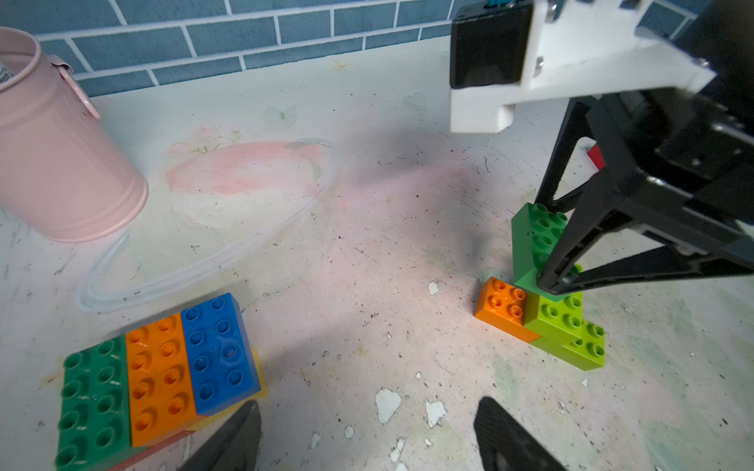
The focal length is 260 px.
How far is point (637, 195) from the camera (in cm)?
9.0
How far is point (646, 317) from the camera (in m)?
0.247
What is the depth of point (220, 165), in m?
0.297
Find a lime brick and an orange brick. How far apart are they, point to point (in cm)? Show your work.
Lime brick: pixel (551, 319), depth ≈ 19.4 cm
Orange brick: pixel (163, 406), depth ≈ 15.0 cm
Offset across the image ≈ 25.3 cm
Depth offset = 19.4 - 15.0 = 4.4 cm
Total distance = √(offset across the image² + depth offset²) = √(25.3² + 4.4²) = 25.7 cm
